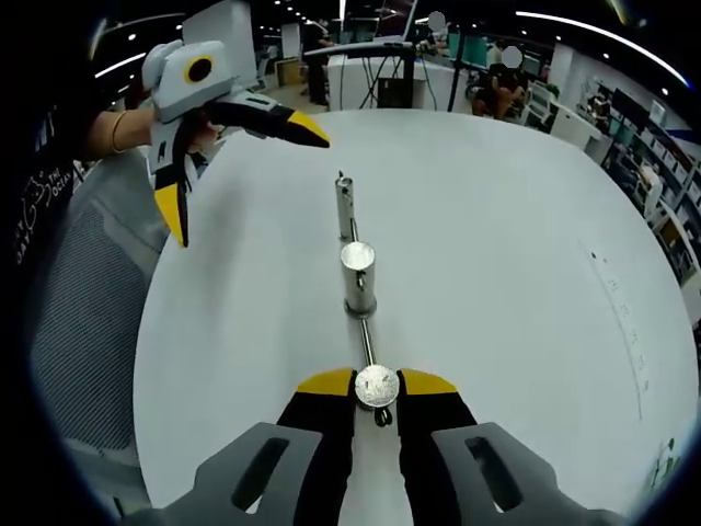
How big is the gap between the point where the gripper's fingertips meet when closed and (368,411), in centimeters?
3.6

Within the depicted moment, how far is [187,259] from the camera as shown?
210 millimetres

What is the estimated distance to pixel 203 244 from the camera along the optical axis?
0.725 ft

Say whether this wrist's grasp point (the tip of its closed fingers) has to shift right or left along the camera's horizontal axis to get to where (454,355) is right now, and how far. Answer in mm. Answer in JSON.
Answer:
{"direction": "right", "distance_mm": 62}

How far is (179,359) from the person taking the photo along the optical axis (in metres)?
0.15

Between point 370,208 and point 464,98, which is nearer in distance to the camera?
point 370,208

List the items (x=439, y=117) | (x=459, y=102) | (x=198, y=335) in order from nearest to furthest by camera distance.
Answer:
(x=198, y=335)
(x=439, y=117)
(x=459, y=102)

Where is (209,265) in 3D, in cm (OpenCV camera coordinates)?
(-16.2, -0.2, 20.4)

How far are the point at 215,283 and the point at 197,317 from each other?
0.04 meters

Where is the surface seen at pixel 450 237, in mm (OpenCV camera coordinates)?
(86, -31, 222)

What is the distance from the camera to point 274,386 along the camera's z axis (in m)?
0.14

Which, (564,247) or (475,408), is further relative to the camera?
(564,247)

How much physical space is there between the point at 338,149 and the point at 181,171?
0.25m

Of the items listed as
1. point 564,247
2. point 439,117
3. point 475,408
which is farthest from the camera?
point 439,117

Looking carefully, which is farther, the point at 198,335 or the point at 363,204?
the point at 363,204

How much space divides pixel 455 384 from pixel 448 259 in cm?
11.2

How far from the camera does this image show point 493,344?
0.520ft

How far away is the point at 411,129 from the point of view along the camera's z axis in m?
0.38

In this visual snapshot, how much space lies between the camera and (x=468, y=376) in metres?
0.15

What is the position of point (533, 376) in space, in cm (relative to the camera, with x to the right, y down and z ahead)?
(13.9, 8.9, 13.9)

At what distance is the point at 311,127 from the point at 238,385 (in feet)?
0.74

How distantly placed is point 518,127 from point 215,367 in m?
0.83

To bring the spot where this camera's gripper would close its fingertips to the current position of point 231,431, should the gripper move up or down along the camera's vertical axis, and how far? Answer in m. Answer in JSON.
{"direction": "down", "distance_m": 0.059}

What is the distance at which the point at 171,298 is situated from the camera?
18.0 cm

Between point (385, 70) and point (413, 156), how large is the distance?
5.724ft

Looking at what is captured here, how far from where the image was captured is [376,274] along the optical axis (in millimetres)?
197

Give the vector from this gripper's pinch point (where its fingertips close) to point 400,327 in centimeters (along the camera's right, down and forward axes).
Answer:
(2.3, -1.7, 4.5)
